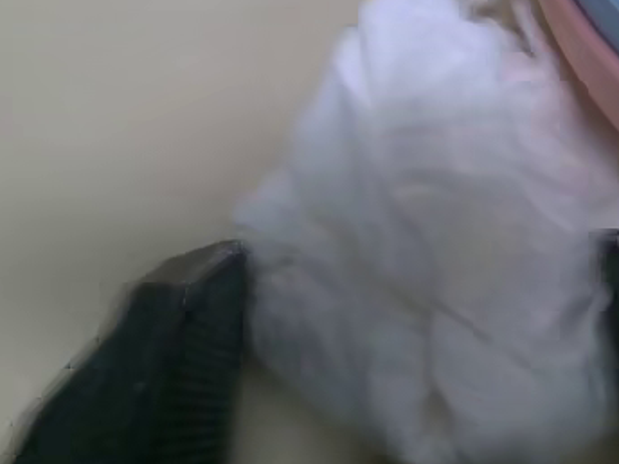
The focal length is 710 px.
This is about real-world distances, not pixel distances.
How far would I have to move to get from the spot at pixel (17, 279) to the spot at pixel (511, 258) in a straight line? No need to be exact. Don't use digits.
three inches
Where along the depth axis is the white crumpled wad seen at (439, 286), counting from the camera? No need to be exact. Don't use digits.
three inches
Checking: how far is the spot at pixel (610, 330) from my camera right now? No need to be exact. Don't use digits.
three inches
How far into the scene is the spot at pixel (591, 182), counting from the camera? No need to be exact. Don't use digits.
four inches
Distance from camera: which is greater, the spot at pixel (17, 279) or the spot at pixel (490, 454)?
the spot at pixel (17, 279)
Can you tell if the spot at pixel (483, 241) is more than 5 inches away from the camera?
no
Estimate the distance that separates the spot at pixel (591, 182) and the white crumpled wad seen at (439, 286). No need to be exact. Don't use digits.
one inch
The spot at pixel (389, 243) to the spot at pixel (490, 454), how far? No need to be exact. Don't use digits.
one inch
